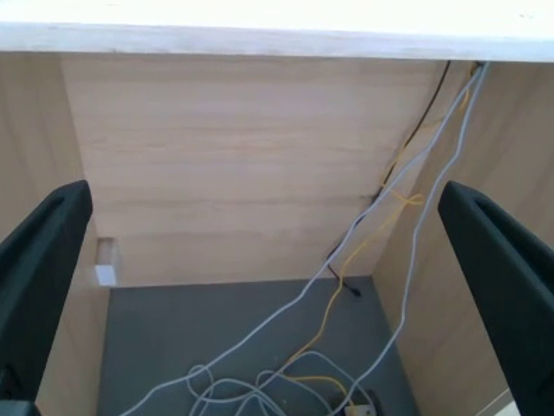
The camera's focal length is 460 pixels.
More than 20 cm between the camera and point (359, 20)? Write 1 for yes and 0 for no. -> 1
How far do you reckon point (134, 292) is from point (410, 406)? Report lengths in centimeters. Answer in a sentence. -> The 3D distance between point (134, 292) and point (410, 406) comes to 73.3 cm.
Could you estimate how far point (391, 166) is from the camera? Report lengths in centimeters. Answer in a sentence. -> The distance from the camera to point (391, 166) is 105.9 cm.
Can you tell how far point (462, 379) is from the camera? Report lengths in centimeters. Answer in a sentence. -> The camera's distance to point (462, 379) comes out to 97.0 cm.
